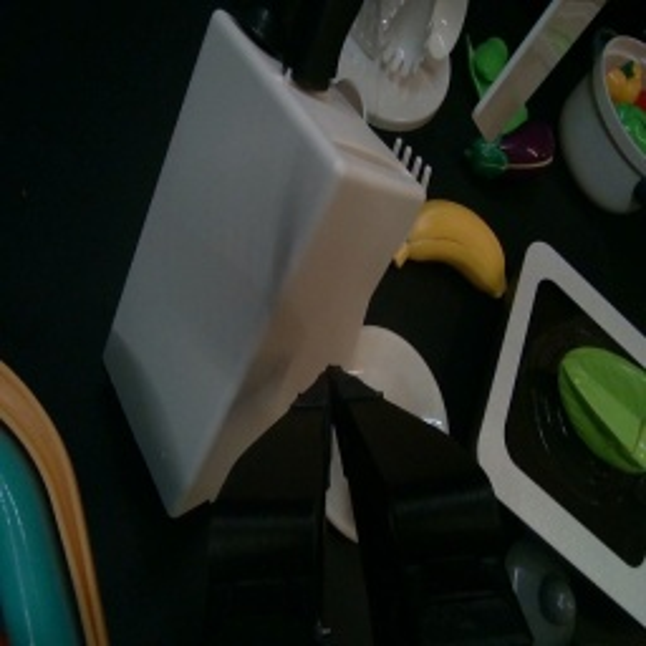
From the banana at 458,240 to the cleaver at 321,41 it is 0.179 meters.
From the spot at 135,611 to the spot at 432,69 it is 0.331 meters.
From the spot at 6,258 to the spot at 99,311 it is 0.047 meters.
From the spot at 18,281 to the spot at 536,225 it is 0.350 meters.
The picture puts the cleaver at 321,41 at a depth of 0.113 meters.
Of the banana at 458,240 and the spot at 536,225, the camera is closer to the banana at 458,240.
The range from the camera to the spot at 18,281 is 0.191 meters.
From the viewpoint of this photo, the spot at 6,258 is 0.192 meters away.
